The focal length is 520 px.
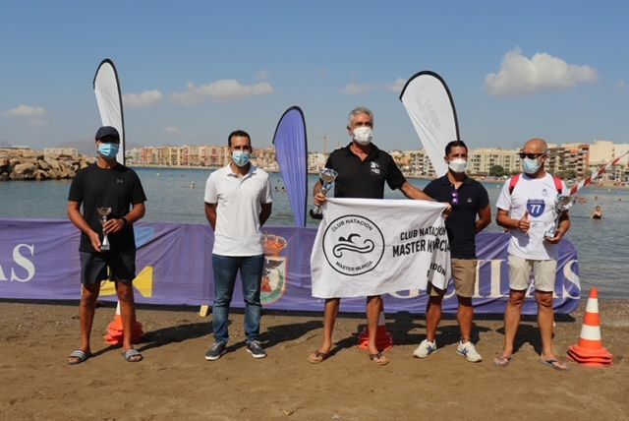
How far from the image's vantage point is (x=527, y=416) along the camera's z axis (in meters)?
3.69

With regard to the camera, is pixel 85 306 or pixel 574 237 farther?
pixel 574 237

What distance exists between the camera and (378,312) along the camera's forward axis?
508 cm

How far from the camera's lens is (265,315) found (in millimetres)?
6910

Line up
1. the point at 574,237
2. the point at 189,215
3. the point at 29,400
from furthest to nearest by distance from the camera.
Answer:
the point at 189,215 → the point at 574,237 → the point at 29,400

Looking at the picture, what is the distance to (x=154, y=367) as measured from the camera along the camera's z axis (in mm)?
4590

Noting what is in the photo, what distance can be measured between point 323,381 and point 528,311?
12.4 feet

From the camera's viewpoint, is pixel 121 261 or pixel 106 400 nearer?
pixel 106 400

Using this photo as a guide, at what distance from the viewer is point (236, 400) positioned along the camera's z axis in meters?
3.85

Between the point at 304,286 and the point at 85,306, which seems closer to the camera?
the point at 85,306

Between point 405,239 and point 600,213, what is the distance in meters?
35.5

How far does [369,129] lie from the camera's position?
4805mm

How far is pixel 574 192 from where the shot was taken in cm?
472

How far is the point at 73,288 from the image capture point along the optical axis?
7047 mm

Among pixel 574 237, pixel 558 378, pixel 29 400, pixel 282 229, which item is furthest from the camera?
pixel 574 237

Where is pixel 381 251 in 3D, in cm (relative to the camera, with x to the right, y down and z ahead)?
(66, 40, 509)

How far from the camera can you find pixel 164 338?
560cm

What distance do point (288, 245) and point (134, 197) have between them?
8.42 ft

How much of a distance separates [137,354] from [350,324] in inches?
106

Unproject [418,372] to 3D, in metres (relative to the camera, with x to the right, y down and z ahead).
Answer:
(0.91, 1.42, 4.57)

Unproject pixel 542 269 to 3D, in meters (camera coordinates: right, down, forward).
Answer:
(2.11, 0.54, 4.84)

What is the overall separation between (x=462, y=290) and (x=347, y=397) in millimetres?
1689

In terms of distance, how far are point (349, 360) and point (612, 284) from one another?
9.63m
